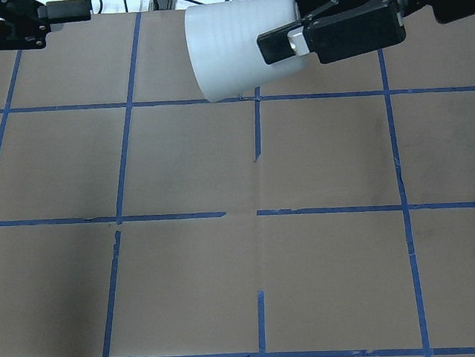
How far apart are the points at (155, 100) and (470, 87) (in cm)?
59.2
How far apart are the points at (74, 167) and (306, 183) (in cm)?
42.1
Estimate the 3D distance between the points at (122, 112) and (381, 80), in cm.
49.6
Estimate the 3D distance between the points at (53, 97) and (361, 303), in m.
0.695
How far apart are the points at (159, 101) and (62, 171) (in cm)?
22.2
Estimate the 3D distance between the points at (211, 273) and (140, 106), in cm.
36.5
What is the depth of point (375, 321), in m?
0.799
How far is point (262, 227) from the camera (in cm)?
87.1
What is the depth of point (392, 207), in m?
0.874
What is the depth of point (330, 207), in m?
0.879
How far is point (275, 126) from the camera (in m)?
0.953
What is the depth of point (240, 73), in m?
0.406
